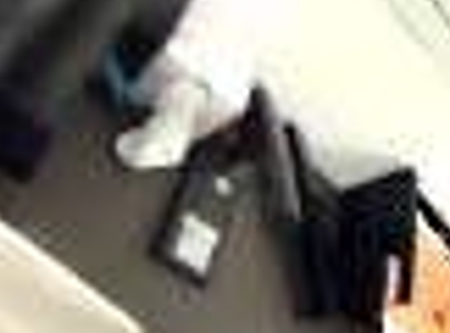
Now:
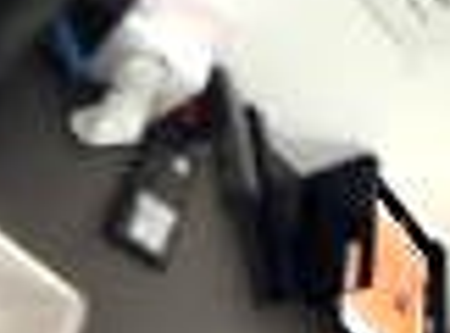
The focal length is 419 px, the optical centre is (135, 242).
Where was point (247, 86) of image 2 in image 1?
[285, 102]
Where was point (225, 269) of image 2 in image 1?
[266, 285]
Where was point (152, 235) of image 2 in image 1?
[196, 255]
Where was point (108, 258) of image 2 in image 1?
[153, 277]
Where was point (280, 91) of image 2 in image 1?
[318, 106]
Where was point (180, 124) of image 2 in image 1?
[222, 145]
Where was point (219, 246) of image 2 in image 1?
[261, 263]
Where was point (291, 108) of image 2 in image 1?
[329, 121]
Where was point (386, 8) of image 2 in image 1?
[420, 23]
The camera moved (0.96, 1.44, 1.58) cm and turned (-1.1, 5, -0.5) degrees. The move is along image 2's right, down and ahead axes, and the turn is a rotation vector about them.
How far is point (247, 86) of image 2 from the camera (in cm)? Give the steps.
Match in image 1: (285, 102)
Lens distortion: too large to triangulate
Depth: about 63.5 cm
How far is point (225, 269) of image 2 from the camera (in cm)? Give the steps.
Match in image 1: (266, 285)
Lens distortion: small
With the camera's turn undone = (266, 285) rotated by (1.1, -5, 0.5) degrees = (226, 277)
Shift in y = 277 - 269 = 8 px, too small to triangulate
Depth: about 58.5 cm
